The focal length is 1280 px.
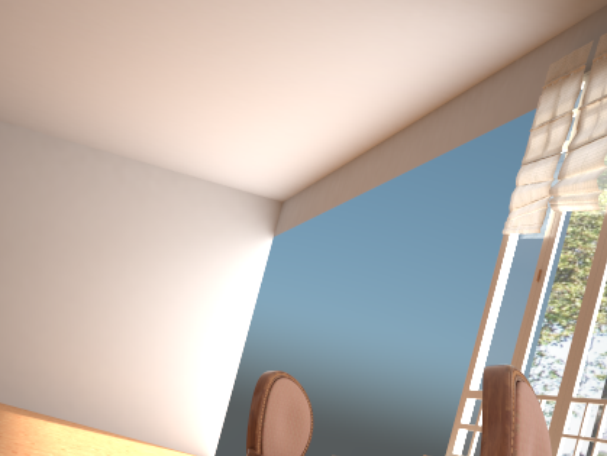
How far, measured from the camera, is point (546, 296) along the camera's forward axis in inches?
323

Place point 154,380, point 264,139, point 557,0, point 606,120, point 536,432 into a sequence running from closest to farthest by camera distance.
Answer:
point 536,432 → point 606,120 → point 557,0 → point 264,139 → point 154,380

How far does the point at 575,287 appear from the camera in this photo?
7817 mm

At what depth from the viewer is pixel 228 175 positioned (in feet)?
60.6

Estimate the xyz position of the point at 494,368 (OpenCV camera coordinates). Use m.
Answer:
(0.32, 0.24, 2.24)

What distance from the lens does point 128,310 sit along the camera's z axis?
18833 millimetres

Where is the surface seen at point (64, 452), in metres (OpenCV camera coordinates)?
(-2.13, 2.00, 11.24)

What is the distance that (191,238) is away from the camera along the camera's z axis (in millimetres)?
19147

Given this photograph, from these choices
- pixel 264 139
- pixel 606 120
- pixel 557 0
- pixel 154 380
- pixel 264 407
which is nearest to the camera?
pixel 264 407

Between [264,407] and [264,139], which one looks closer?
[264,407]

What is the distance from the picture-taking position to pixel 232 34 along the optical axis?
11.7 m

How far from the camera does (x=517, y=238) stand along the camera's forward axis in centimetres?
901

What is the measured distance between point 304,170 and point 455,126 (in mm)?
5271

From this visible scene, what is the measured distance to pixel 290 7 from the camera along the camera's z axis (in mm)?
10596

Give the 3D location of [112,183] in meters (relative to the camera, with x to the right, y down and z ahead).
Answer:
(-2.82, -0.67, 18.97)

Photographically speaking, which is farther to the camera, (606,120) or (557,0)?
(557,0)

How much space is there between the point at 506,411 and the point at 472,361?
277 inches

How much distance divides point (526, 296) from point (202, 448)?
1110cm

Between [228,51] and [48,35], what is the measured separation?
2.18 m

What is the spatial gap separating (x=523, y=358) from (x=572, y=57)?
210cm

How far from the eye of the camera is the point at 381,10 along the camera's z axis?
10.2 m

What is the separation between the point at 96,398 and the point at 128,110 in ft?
16.0

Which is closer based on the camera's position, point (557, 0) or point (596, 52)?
point (596, 52)
